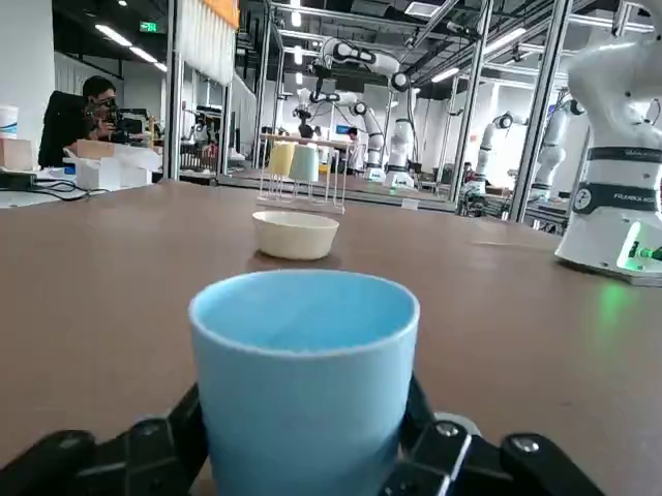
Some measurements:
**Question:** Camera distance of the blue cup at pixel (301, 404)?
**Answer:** About 9.8 centimeters.

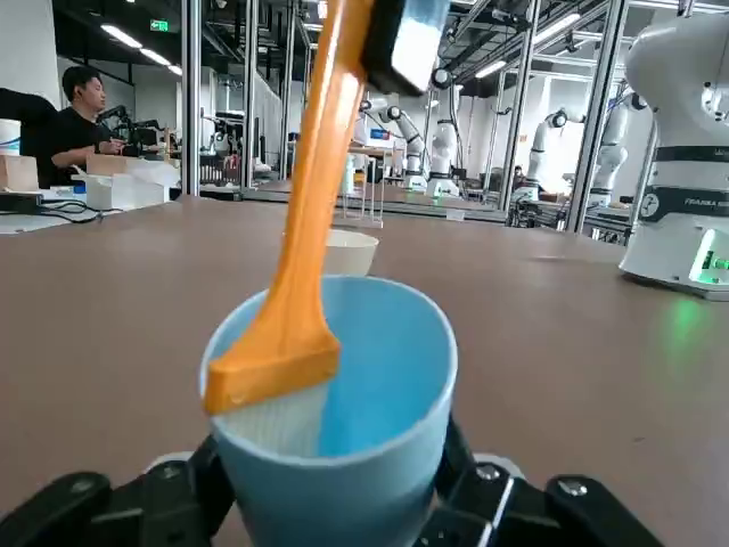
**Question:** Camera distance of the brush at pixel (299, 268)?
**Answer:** About 10.0 centimeters.

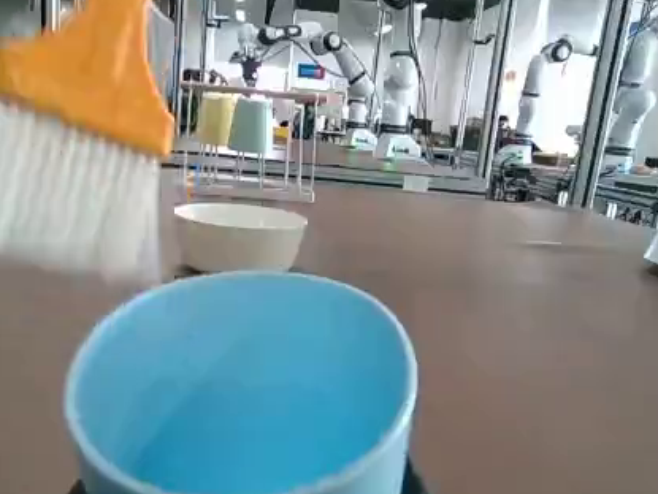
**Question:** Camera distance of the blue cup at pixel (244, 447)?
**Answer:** About 14.7 centimeters.

